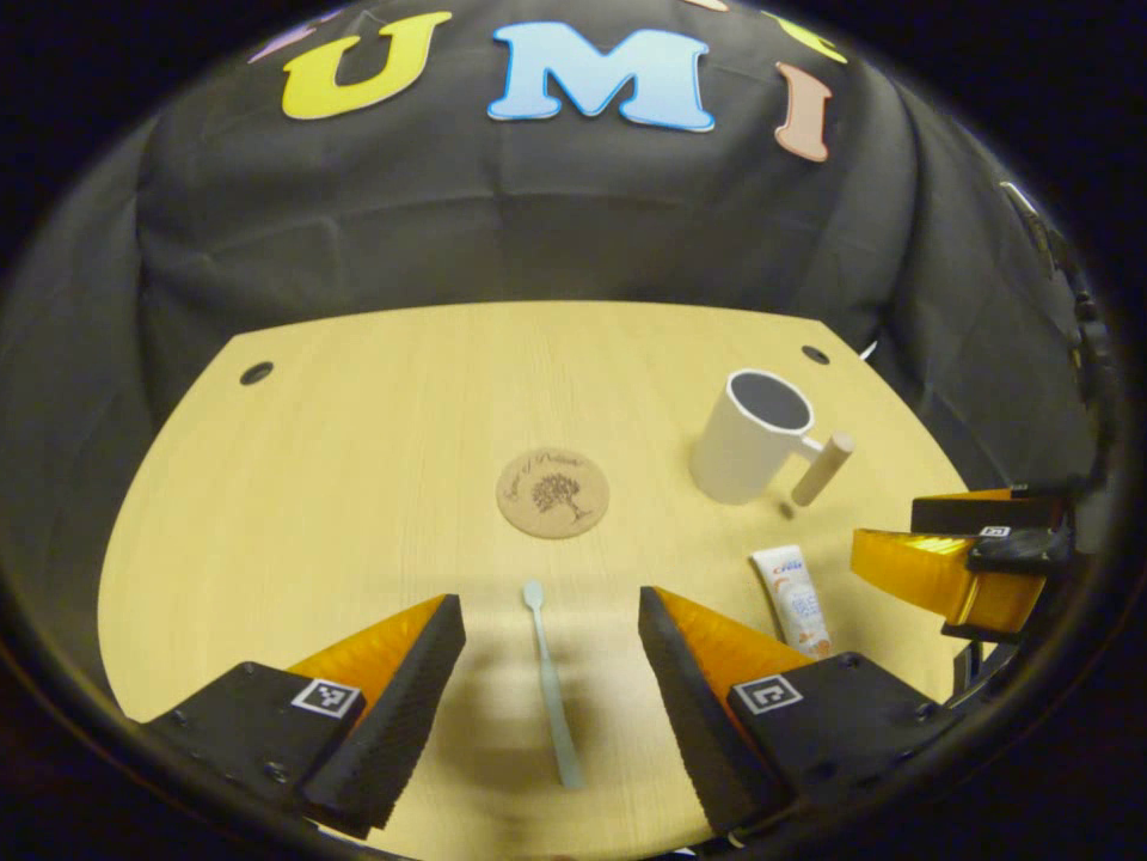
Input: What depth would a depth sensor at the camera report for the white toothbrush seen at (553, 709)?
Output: roughly 20.5 centimeters
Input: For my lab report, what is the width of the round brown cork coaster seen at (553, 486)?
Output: roughly 10.4 centimeters
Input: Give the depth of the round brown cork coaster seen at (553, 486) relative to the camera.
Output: roughly 35.4 centimeters
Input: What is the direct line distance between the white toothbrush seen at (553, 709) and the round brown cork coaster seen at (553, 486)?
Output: roughly 22.1 centimeters
